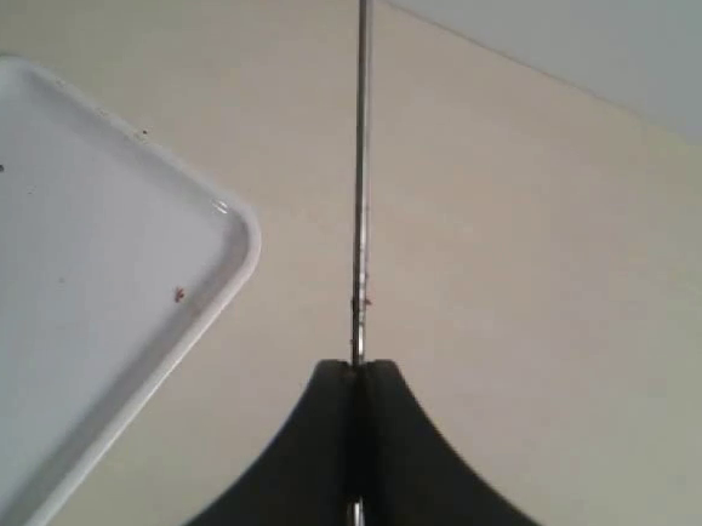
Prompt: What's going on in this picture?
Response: A thin, shiny metal rod stretches up from a dark gripper over a beige surface, with part of a white tray on the left and a few small dark reddish specks around.

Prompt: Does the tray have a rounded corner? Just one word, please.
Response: Yes

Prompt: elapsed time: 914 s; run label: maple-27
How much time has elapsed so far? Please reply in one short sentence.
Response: The elapsed time is 914 s.

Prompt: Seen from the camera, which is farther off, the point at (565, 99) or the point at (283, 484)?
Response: the point at (565, 99)

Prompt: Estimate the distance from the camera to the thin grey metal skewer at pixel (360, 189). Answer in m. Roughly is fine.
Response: Roughly 0.32 m from the viewpoint.

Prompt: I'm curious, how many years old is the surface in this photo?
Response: Can't tell from the photo.

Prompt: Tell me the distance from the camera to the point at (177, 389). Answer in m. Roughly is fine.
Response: Roughly 0.27 m from the viewpoint.

